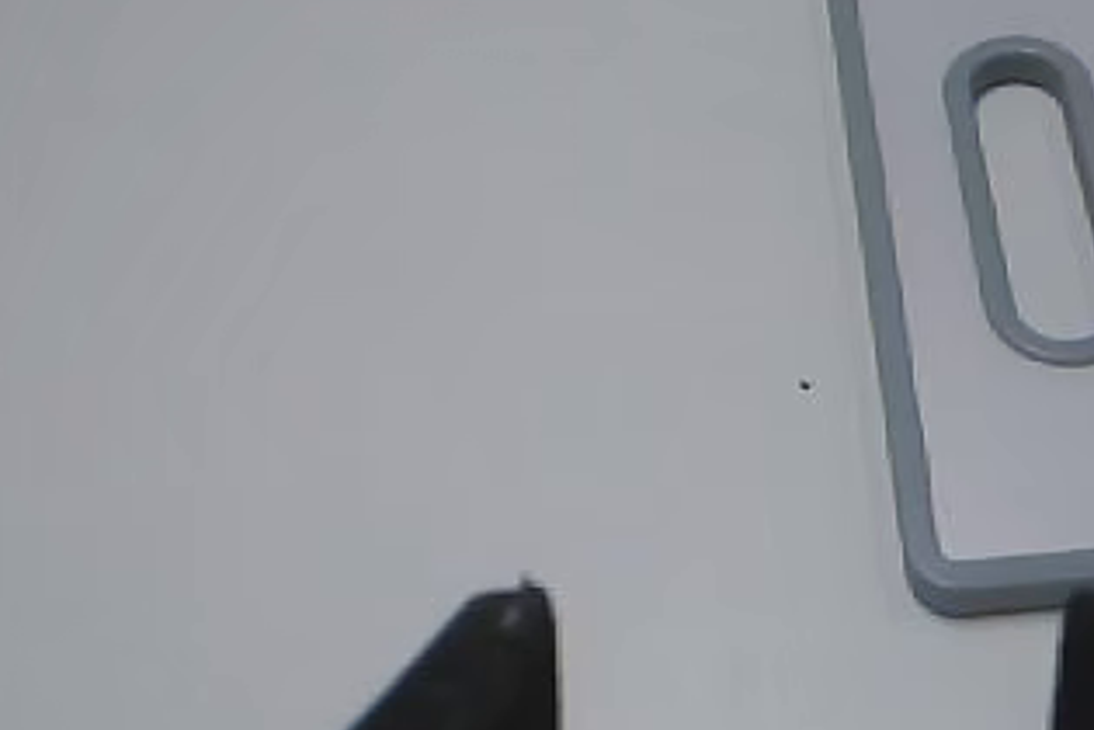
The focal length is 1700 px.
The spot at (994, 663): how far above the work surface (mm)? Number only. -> 0
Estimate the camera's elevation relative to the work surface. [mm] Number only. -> 323
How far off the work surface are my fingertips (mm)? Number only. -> 209
